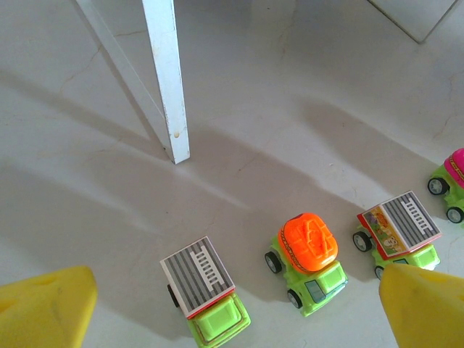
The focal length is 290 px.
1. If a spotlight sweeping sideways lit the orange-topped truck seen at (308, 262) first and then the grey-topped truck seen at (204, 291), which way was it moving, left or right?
left
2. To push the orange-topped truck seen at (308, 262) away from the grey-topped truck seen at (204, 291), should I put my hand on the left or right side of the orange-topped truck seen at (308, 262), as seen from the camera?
left
